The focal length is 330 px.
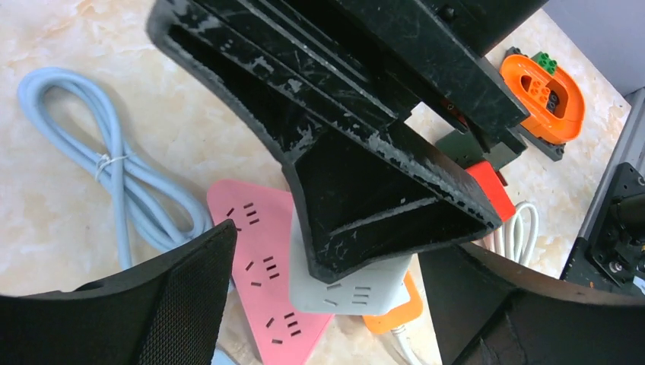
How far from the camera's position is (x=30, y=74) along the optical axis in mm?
235

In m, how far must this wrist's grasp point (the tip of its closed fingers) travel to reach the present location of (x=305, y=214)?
0.04

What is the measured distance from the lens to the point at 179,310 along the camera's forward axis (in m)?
0.09

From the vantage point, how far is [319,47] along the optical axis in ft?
0.21

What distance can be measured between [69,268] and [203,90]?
0.17 m

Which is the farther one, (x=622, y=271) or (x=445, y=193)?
(x=622, y=271)

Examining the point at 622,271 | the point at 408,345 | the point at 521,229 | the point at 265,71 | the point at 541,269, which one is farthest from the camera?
the point at 622,271

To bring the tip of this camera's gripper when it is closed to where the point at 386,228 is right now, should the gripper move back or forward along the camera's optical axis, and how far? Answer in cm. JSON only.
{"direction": "back", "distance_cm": 3.5}

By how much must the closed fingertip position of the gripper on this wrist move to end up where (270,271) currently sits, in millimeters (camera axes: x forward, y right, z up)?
(86, -41, -44)

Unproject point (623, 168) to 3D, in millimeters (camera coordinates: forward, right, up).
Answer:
(483, 440, 21)

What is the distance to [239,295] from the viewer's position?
10.12 inches

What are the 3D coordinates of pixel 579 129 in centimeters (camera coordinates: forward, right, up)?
(44.2, 34.2, 7.2)

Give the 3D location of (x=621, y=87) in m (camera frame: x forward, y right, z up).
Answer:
(0.612, 0.553, 0.178)

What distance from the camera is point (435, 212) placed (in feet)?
0.33

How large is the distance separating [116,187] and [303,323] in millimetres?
160

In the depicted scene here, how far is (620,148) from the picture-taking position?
20.27 inches

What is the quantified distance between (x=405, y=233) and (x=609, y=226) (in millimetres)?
469

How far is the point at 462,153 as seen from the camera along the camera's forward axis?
343mm

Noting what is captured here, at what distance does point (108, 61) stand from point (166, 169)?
107 millimetres

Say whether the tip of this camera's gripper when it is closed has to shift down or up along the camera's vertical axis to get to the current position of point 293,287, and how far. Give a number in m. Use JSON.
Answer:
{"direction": "down", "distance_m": 0.031}

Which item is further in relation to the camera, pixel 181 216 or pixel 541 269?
pixel 541 269

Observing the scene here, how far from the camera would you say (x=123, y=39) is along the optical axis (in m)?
0.29

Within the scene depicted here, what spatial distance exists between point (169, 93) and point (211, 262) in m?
0.23

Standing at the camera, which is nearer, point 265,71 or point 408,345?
point 265,71

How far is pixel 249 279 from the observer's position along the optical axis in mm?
234

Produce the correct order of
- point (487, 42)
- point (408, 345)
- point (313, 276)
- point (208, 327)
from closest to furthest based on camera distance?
point (487, 42), point (208, 327), point (313, 276), point (408, 345)

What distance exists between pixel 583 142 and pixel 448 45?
54.7 cm
